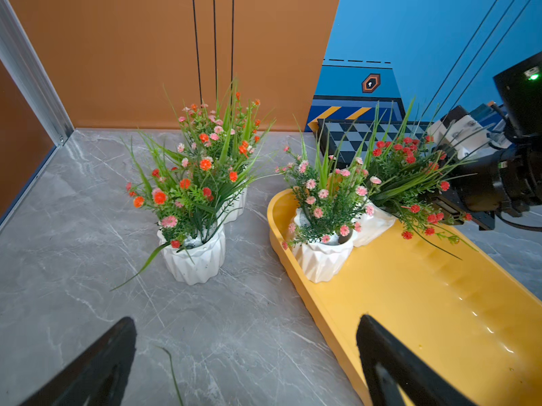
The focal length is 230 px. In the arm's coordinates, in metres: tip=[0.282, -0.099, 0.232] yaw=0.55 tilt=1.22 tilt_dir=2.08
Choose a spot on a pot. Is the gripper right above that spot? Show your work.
Pot: at (192, 265)
Spot straight below the gripper: (228, 389)
Gap right in the picture ≈ -0.052 m
Gap up in the picture ≈ 0.110 m
Picture right, in the arm's axes = (cos(yaw), sin(yaw)) = (cos(0.55), sin(0.55)) = (0.853, 0.523)
Picture up, in the arm's axes = (-sin(yaw), cos(yaw)) = (-0.523, 0.853)
Move = gap right * picture right + gap up * picture up = -0.052 * (0.853, 0.523) + 0.110 * (-0.523, 0.853) = (-0.102, 0.067) m
Target = tip + move = (0.282, -0.099) + (-0.102, 0.067) = (0.180, -0.032) m
Length of the move = sqrt((-0.102)^2 + 0.067^2) = 0.122 m
Lined up (within 0.02 m)? 0.122 >= 0.02, so no
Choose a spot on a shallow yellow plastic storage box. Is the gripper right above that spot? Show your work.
Shallow yellow plastic storage box: at (452, 306)
Spot straight below the gripper: (228, 389)
Gap right in the picture ≈ 0.318 m
Gap up in the picture ≈ 0.088 m
Picture right, in the arm's axes = (cos(yaw), sin(yaw)) = (cos(0.55), sin(0.55)) = (0.853, 0.523)
Picture up, in the arm's axes = (-sin(yaw), cos(yaw)) = (-0.523, 0.853)
Move = gap right * picture right + gap up * picture up = 0.318 * (0.853, 0.523) + 0.088 * (-0.523, 0.853) = (0.225, 0.241) m
Target = tip + move = (0.282, -0.099) + (0.225, 0.241) = (0.507, 0.142) m
Length of the move = sqrt(0.225^2 + 0.241^2) = 0.330 m
Lined up (within 0.02 m)? 0.330 >= 0.02, so no
